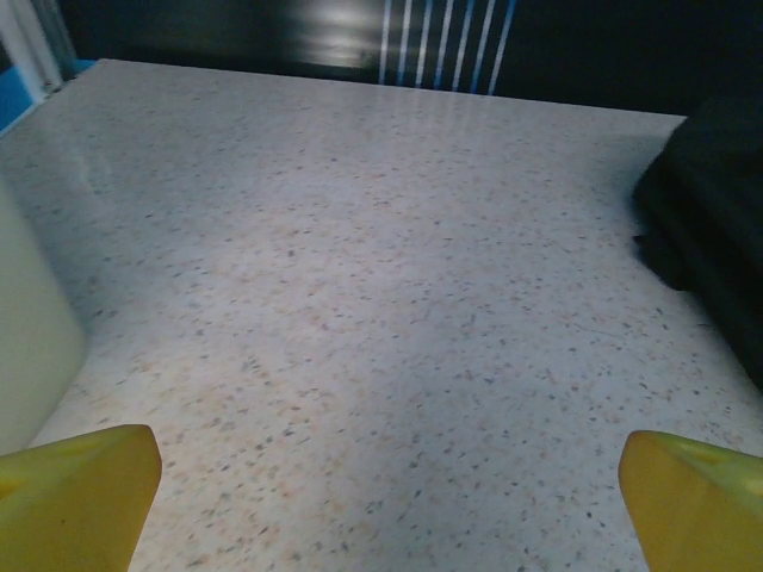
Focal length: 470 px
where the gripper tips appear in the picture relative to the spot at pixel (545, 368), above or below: below
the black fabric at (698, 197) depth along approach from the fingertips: 19 cm
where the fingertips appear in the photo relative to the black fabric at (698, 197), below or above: below
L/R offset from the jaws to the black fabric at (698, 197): right by 17 cm
